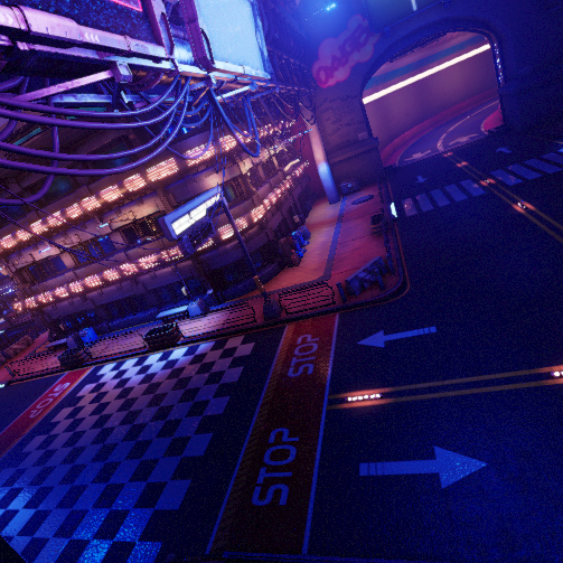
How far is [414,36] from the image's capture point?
114 feet

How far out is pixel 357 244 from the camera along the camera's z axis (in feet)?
78.3

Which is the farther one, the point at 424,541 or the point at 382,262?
the point at 382,262

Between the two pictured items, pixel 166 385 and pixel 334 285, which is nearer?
pixel 166 385

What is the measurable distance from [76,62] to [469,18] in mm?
39242

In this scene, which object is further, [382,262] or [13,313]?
[13,313]

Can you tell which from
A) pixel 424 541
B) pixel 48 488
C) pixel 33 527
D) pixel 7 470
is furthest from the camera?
pixel 7 470

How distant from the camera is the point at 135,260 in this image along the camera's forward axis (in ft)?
74.4

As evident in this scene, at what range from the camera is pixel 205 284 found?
76.0 feet

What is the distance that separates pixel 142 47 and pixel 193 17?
346cm

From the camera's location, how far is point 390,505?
27.9ft

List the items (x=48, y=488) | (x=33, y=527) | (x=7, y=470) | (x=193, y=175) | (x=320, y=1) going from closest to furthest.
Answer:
(x=33, y=527) < (x=48, y=488) < (x=7, y=470) < (x=193, y=175) < (x=320, y=1)

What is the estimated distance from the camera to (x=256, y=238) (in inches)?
914

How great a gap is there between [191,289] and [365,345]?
46.7ft

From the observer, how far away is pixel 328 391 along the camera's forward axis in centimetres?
1266

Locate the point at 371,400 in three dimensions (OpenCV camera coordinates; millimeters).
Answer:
(2790, 3726, 11581)

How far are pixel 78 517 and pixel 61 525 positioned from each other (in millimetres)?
647

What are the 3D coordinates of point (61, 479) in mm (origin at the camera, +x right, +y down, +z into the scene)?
(-8605, 7689, 13704)

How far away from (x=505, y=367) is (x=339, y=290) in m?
7.67

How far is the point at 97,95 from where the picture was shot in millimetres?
9010

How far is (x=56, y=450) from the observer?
15632 millimetres

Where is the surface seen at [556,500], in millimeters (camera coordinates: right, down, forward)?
(5400, 4310, 7489)

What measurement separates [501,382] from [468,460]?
9.08 ft
